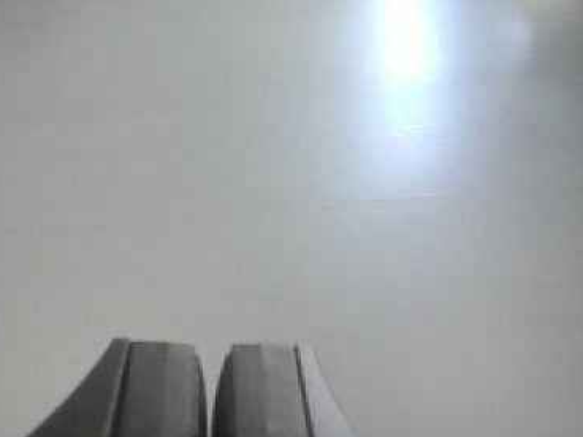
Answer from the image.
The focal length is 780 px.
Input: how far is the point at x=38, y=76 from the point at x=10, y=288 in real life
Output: 0.91 metres
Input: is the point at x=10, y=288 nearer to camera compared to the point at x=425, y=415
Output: Nope
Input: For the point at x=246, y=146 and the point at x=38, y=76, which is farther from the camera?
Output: The point at x=38, y=76
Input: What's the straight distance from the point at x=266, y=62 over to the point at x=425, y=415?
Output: 1.24 metres
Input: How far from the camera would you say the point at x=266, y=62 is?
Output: 2.20 metres
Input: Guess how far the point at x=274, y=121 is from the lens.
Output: 1.95 metres
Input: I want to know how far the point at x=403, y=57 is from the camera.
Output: 2.21 metres
